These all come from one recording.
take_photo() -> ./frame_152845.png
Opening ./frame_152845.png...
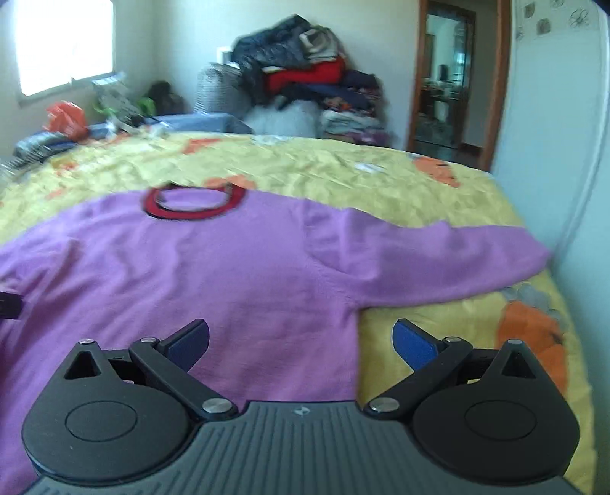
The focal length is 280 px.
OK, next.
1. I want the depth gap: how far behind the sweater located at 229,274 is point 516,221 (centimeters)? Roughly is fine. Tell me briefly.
Around 11 cm deeper.
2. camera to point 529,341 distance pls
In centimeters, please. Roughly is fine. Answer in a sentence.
I'd say 19 cm.
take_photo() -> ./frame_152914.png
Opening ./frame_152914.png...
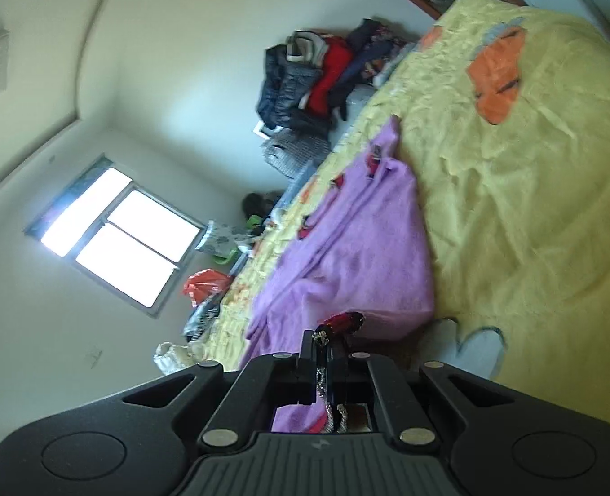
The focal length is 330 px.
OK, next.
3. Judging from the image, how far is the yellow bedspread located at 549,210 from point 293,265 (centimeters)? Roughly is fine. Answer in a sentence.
The distance is about 50 cm.
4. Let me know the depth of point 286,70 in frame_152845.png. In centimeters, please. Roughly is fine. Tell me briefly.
Looks like 165 cm.
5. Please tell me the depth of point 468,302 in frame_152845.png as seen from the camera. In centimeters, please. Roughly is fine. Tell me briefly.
Depth: 23 cm.
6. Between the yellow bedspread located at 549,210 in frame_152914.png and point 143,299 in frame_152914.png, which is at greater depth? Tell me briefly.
Point 143,299 in frame_152914.png, I'd say.
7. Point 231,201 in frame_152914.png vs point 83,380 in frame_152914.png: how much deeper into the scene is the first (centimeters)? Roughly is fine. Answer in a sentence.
Depth difference is 163 cm.
